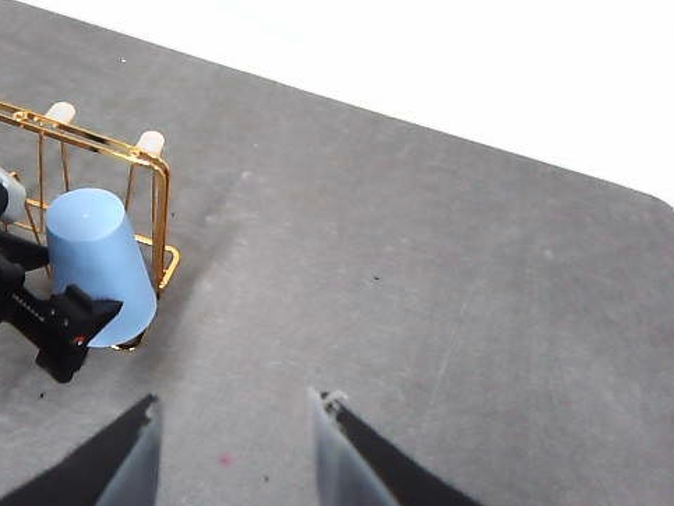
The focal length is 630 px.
> Report the depth value at the inverted cup. No need to be exact. Tell me briefly.
Looks like 18 inches.
> In its own camera frame, must the tool tip rise or drop to point straight at the rack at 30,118? Answer in a sentence.
It has to go up to point at the rack.
> Are you pointing at the inverted cup closely enough that the miss is under 2 inches?
No.
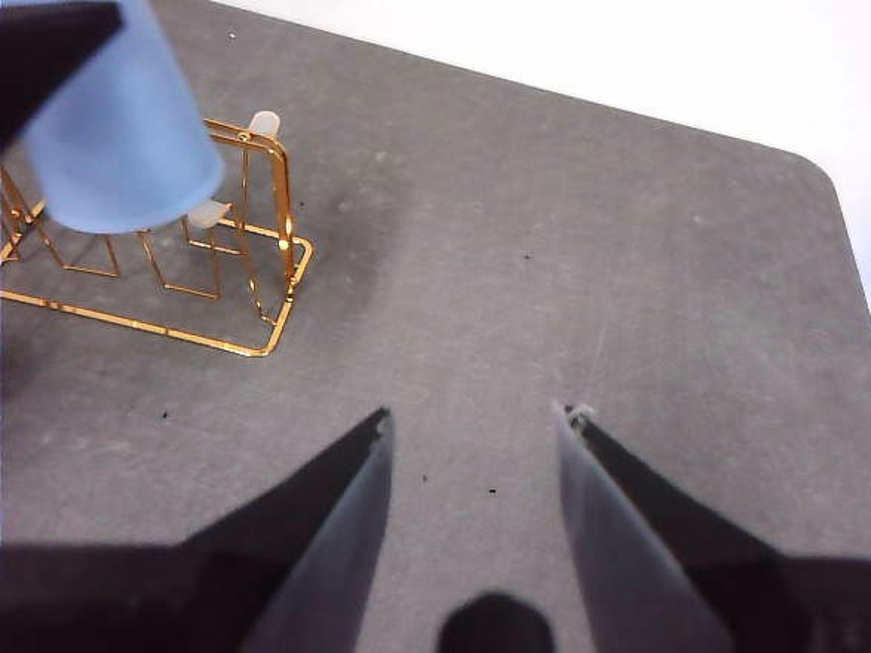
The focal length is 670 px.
> Report the depth value at the held cup at 110,119. No need to be exact. Tell me briefly.
Looks like 9 inches.
> In its own camera frame, must the tool tip rise or drop to point straight at the held cup at 110,119? Answer in a sentence.
It has to go up to point at the held cup at 110,119.
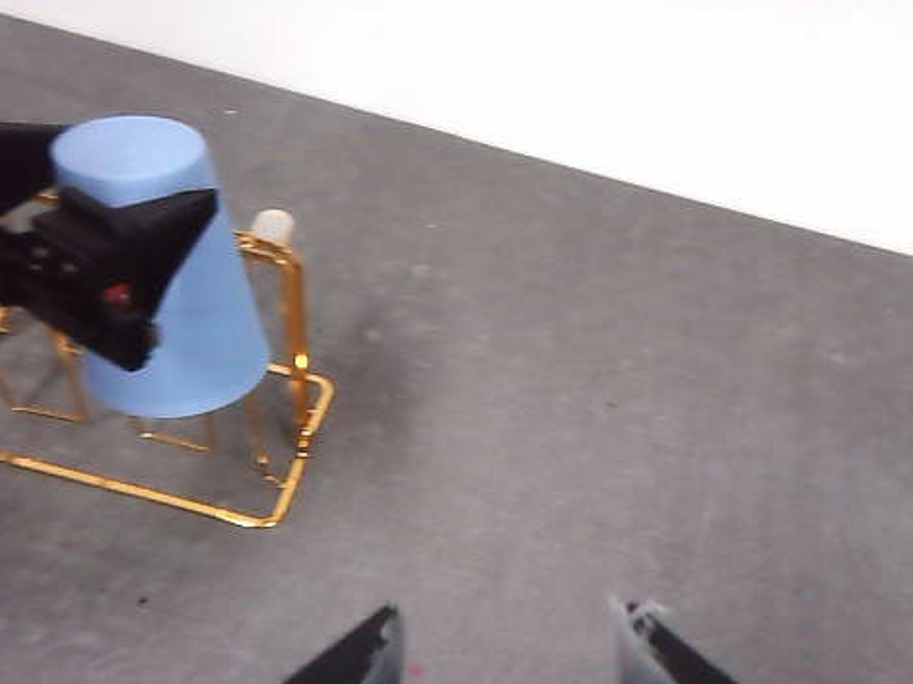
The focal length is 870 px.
> Report the depth value at the held cup at 208,327. No need to be exact. Tell me briefly.
Looks like 15 inches.
